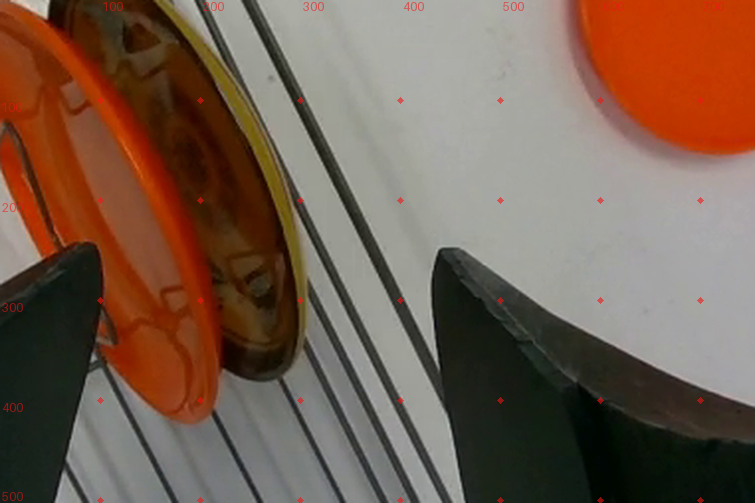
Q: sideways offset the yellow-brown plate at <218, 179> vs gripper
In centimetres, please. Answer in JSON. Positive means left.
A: {"left_cm": 1.4}
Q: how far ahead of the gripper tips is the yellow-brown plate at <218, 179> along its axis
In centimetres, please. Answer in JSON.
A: {"result_cm": 4.8}
